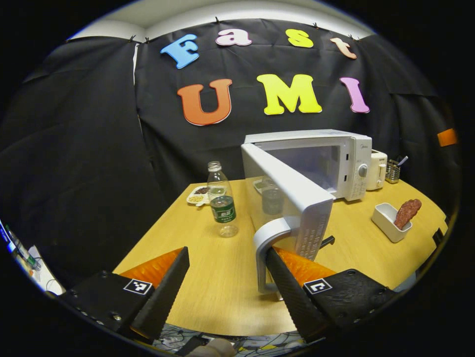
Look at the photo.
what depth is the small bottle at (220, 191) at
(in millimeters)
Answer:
Roughly 346 mm from the viewpoint.
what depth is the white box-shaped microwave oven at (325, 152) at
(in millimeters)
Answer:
Roughly 465 mm from the viewpoint.
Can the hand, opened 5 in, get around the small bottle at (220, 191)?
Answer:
Yes
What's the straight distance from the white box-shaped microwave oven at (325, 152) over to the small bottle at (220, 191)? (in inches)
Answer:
About 15.5 in apart.
